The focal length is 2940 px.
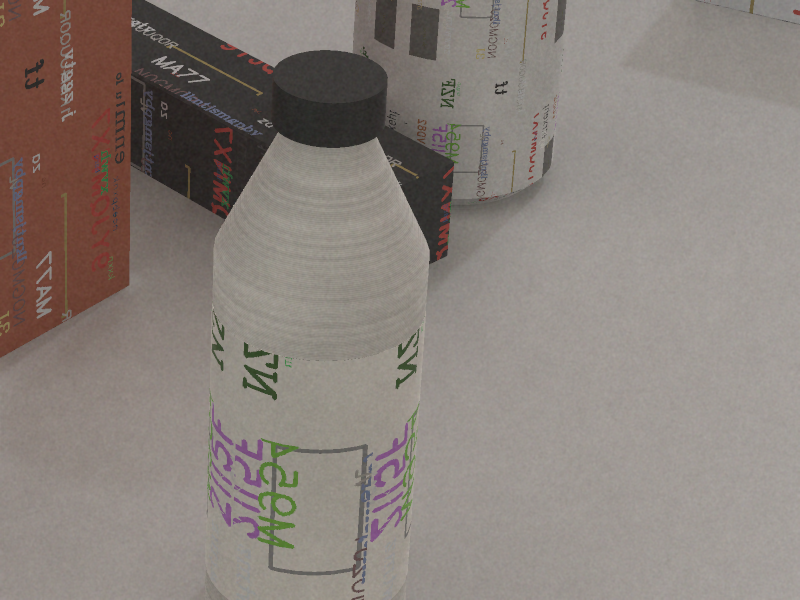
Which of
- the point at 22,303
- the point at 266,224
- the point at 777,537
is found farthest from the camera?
the point at 22,303

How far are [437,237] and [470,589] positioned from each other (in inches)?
7.35

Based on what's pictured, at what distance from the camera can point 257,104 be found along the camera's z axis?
3.388 ft

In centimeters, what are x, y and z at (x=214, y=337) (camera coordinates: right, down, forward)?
(-5.0, 1.0, 79.7)

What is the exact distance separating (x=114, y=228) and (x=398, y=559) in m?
0.202

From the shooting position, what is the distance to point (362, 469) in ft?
2.620

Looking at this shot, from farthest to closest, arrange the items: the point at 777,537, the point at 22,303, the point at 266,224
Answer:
the point at 22,303 > the point at 777,537 > the point at 266,224

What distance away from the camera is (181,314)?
985 millimetres

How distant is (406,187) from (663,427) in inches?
4.89

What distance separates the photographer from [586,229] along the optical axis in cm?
104.9

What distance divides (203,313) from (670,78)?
25.6 cm

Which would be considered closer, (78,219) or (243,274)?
(243,274)

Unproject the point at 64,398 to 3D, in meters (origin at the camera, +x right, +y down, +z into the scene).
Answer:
(-0.107, 0.031, 0.938)

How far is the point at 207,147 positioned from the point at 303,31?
0.497 ft

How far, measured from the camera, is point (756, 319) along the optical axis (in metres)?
1.003

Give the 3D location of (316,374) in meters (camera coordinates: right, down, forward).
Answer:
(-0.022, 0.020, 0.778)

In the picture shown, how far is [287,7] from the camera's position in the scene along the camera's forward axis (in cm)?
118.8

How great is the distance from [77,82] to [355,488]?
0.201 m

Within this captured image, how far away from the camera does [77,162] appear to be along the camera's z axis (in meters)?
0.950

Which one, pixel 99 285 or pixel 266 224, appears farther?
pixel 99 285

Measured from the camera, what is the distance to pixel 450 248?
1.032m

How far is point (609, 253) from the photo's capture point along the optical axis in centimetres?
103.5
